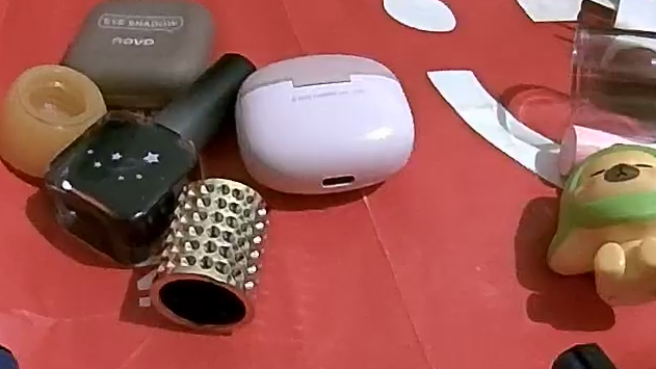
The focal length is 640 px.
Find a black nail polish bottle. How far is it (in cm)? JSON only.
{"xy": [130, 169], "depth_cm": 16.7}
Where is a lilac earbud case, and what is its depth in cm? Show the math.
Location: (325, 135)
Edge pixels: (236, 138), (411, 111)
Apparent size = sqrt((411 - 236)^2 + (138 - 111)^2) = 177 px
Actual size: about 5.1 cm
Depth = focal length * actual size / apparent size = 640 * 5.1 / 177 = 18.4 cm
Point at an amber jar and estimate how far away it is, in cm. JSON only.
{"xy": [47, 117], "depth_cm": 17.8}
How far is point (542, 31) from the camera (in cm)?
26.6
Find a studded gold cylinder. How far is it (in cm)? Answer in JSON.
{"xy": [205, 255], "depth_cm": 14.7}
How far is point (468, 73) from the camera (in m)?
0.236
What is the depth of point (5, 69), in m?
0.207
